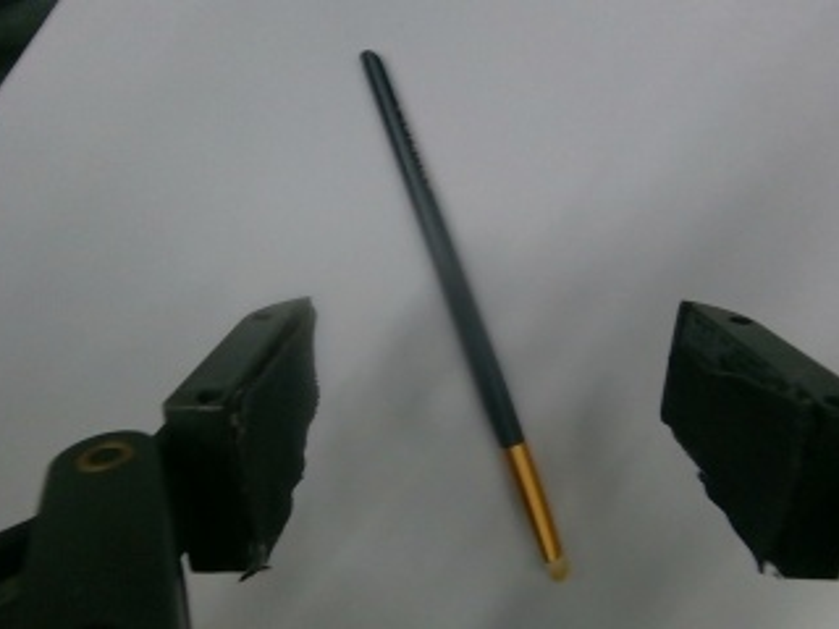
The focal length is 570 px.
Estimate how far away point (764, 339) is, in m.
0.08
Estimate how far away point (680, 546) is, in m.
0.17
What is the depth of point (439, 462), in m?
0.16
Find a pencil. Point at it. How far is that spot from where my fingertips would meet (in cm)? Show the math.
Where the fingertips would meet: pixel (479, 347), depth: about 11.2 cm
Pencil: pixel (457, 294), depth: about 15.2 cm
Ahead = object depth - fingertip depth = 15.2 - 11.2 = 4.0 cm
Right of the fingertips: about -0.3 cm
Down from the fingertips: about -1.2 cm
Distance = sqrt(ahead^2 + right^2 + down^2) = sqrt(4.0^2 + (-0.3)^2 + (-1.2)^2) = 4.2 cm
